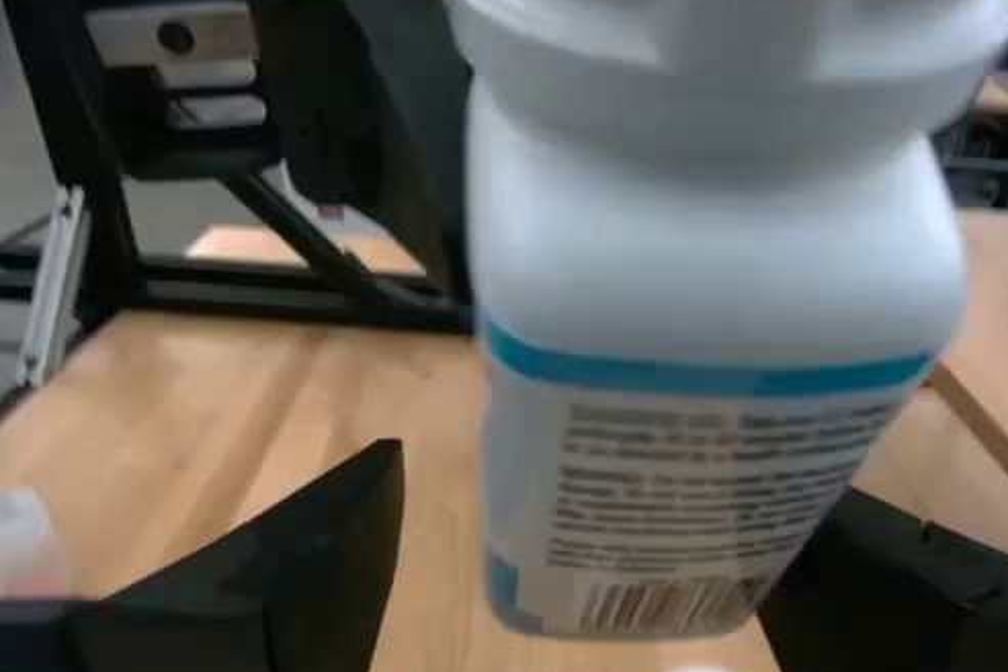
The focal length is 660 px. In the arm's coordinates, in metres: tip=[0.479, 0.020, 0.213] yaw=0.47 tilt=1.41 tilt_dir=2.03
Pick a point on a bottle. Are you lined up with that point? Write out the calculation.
Bottle: at (718, 367)
Going straight down, the gripper lands: below the picture
Error right in the picture ≈ 0.004 m
Error up in the picture ≈ -0.043 m (as if seen from straight overhead; perspective puts the point's pixel above the landing spot)
Picture right, in the arm's axes = (cos(yaw), sin(yaw)) = (cos(0.47), sin(0.47)) = (0.892, 0.453)
Picture up, in the arm's axes = (-sin(yaw), cos(yaw)) = (-0.453, 0.892)
Move = error right · picture right + error up · picture up = 0.004 · (0.892, 0.453) + (-0.043) · (-0.453, 0.892) = (0.023, -0.037) m
Target = tip + move = (0.479, 0.020) + (0.023, -0.037) = (0.502, -0.017) m
Distance to move = √(0.023² + (-0.037)²) = 0.044 m
Lined up (within 0.02 m)? 0.044 ≥ 0.02, so no
